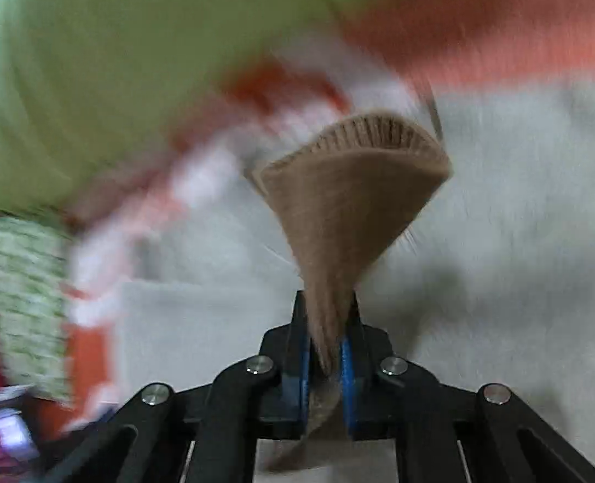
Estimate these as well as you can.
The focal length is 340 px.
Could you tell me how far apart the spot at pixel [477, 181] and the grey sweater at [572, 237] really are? 2.6 in
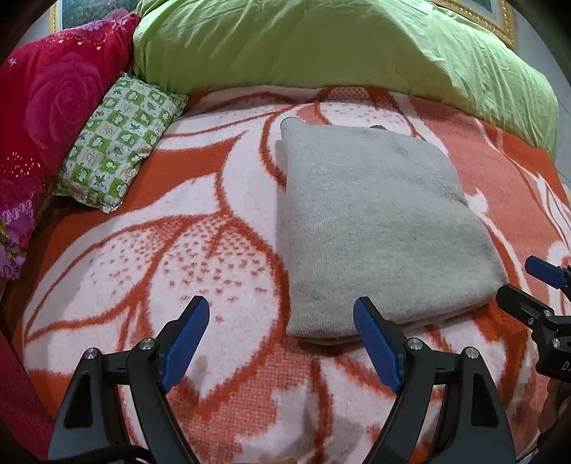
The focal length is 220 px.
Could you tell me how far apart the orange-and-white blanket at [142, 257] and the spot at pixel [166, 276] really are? 2.1 in
